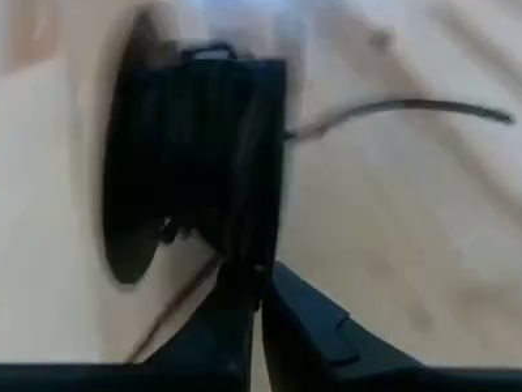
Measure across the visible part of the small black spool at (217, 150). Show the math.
True size ≈ 3.8 cm
Endpoints: (106, 144), (282, 154)
Size in pixels = √((282 − 106)² + (154 − 144)²) = 176 px
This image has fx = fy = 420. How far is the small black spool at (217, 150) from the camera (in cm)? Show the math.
Depth = focal length × true size / size in pixels = 420 × 3.8 / 176 = 9.1 cm
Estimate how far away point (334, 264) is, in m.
0.123
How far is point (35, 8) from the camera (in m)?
0.236
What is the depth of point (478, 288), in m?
0.112
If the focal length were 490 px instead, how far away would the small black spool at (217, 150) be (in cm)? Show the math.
Depth = focal length × true size / size in pixels = 490 × 3.8 / 176 = 10.6 cm
